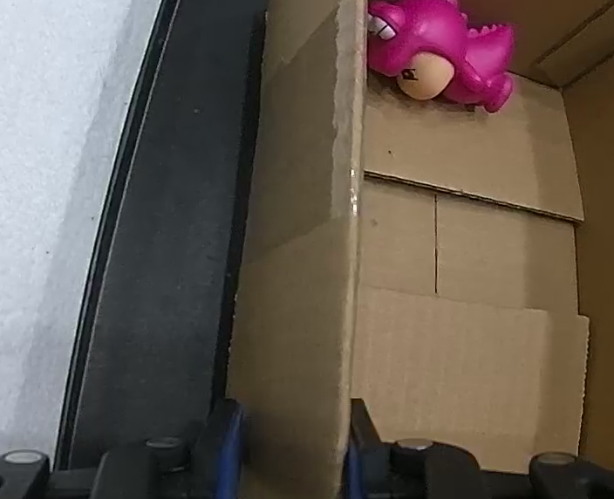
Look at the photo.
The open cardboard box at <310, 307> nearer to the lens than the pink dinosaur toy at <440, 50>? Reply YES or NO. YES.
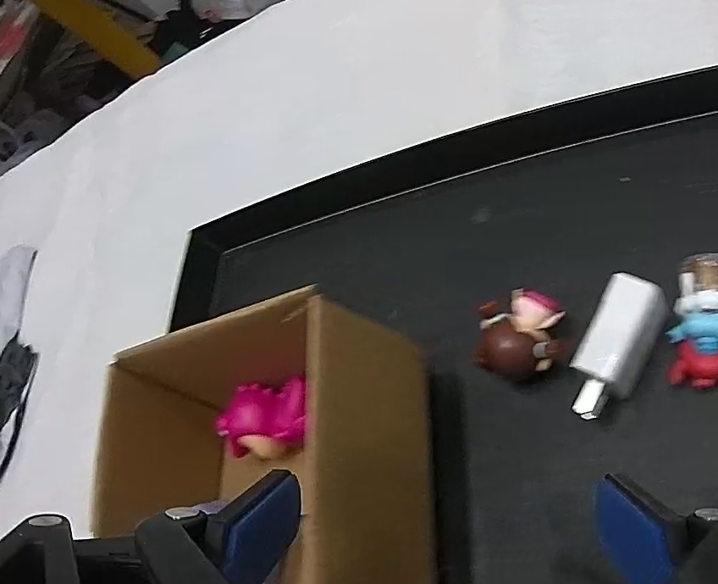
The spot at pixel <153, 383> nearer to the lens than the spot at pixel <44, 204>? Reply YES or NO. YES.
